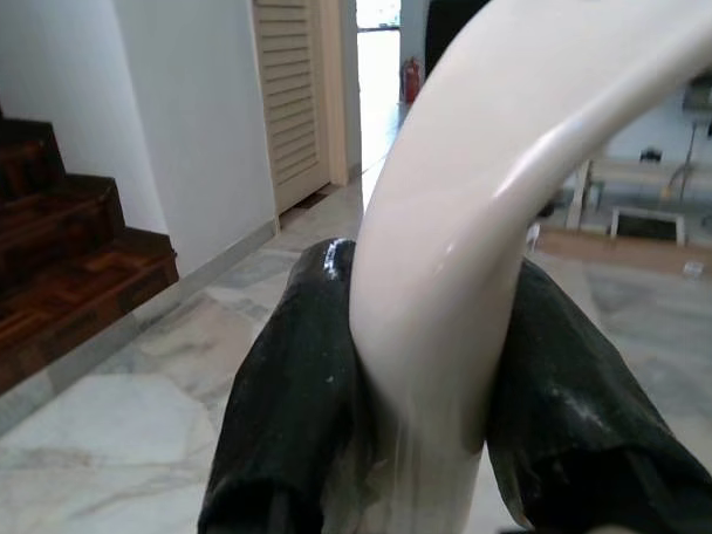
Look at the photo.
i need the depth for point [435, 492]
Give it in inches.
Roughly 3.0 in
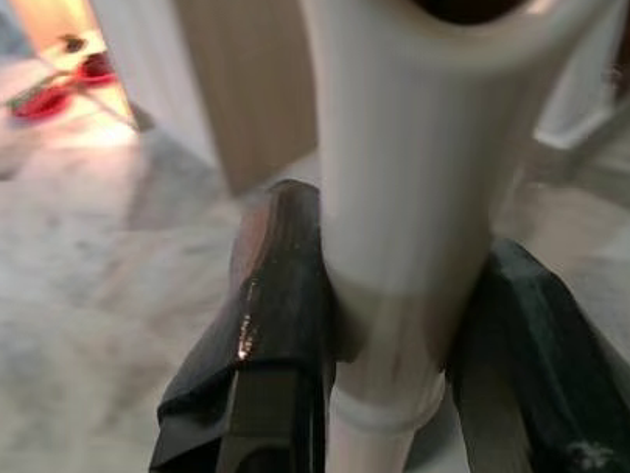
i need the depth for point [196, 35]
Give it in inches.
Roughly 41.7 in
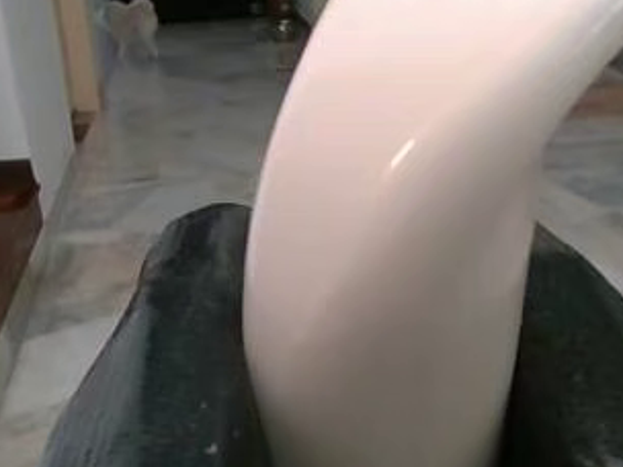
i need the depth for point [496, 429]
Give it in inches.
Roughly 2.5 in
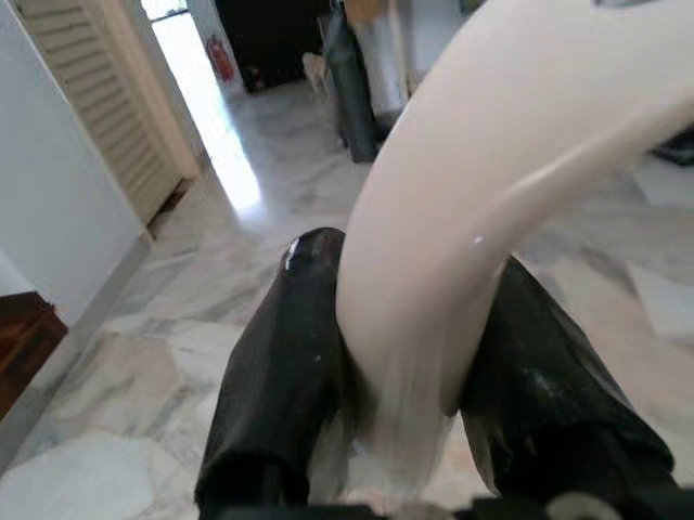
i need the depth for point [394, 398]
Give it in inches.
Roughly 2.6 in
